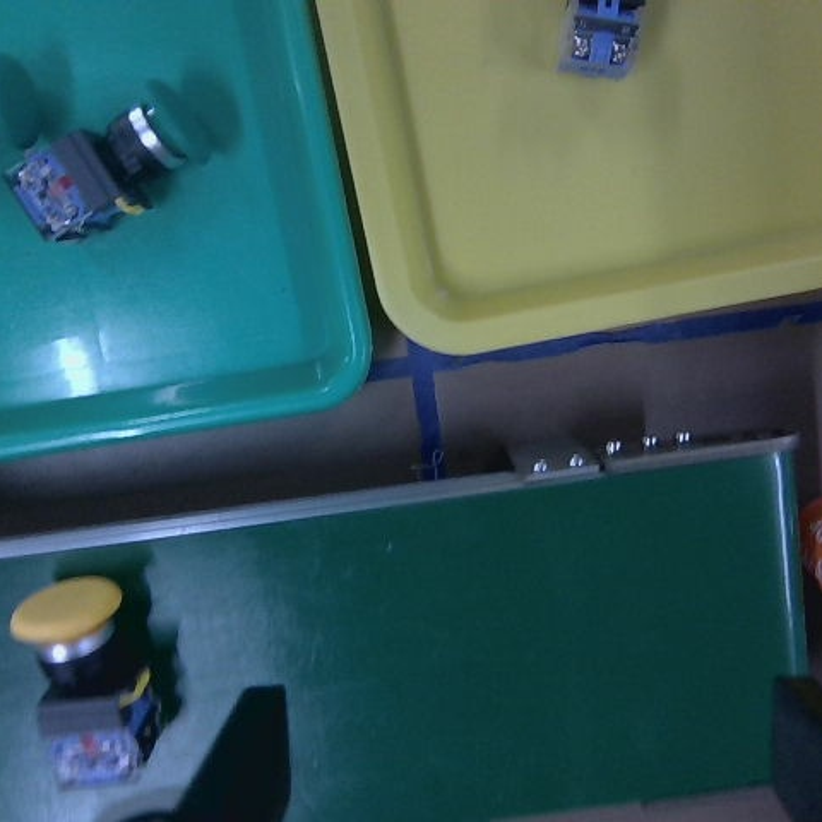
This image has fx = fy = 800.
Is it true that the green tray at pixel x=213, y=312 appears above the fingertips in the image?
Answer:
yes
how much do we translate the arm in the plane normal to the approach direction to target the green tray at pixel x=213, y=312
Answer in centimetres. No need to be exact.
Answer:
left: 13 cm and up: 8 cm
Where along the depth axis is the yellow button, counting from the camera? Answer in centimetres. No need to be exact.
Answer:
31 cm
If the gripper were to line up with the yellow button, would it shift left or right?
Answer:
left
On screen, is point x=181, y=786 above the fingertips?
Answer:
no
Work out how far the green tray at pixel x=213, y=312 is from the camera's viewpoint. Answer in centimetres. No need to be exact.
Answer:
37 cm
